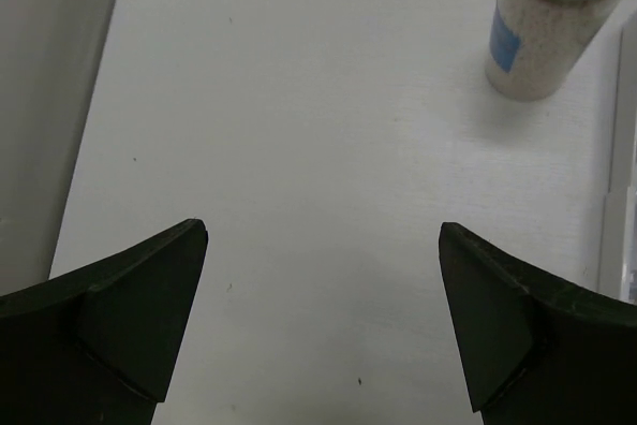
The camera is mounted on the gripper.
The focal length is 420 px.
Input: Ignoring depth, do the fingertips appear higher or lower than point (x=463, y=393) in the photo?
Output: higher
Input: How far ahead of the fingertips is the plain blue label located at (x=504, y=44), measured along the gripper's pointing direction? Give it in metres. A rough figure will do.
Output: 0.14 metres
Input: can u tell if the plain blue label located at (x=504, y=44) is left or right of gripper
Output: right
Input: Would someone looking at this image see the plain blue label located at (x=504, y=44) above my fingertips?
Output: yes
